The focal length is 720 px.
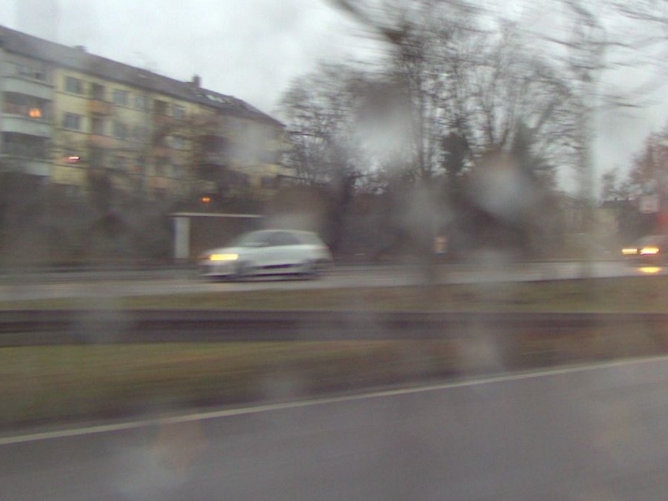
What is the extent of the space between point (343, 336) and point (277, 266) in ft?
45.8

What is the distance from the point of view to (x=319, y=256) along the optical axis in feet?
75.2

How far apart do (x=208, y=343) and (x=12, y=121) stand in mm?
49500

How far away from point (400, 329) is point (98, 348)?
3359 millimetres

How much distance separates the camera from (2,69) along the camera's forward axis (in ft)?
168

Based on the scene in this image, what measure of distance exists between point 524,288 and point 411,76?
21.2 ft

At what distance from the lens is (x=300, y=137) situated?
36.0 metres

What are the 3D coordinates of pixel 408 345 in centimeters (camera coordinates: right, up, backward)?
(79, -97, -770)

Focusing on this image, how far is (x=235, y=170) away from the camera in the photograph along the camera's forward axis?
37834mm

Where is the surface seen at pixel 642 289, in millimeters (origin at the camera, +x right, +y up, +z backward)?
(7801, -933, -18153)

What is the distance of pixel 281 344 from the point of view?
8160mm

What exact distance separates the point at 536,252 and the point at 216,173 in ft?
64.7

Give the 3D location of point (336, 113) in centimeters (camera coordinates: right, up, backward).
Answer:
(16, 640, -3485)

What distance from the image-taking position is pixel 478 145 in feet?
152

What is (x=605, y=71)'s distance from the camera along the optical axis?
16.9m

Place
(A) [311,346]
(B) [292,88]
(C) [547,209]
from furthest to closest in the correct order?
(C) [547,209] > (B) [292,88] > (A) [311,346]

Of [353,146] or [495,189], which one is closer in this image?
[353,146]

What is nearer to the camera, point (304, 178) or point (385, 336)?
point (385, 336)

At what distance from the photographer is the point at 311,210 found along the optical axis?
3978 centimetres

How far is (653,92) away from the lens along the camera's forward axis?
17.1m

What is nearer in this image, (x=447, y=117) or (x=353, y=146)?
(x=353, y=146)

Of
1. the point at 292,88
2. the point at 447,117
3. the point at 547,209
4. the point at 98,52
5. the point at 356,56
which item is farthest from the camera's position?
the point at 547,209

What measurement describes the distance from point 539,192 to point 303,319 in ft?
155
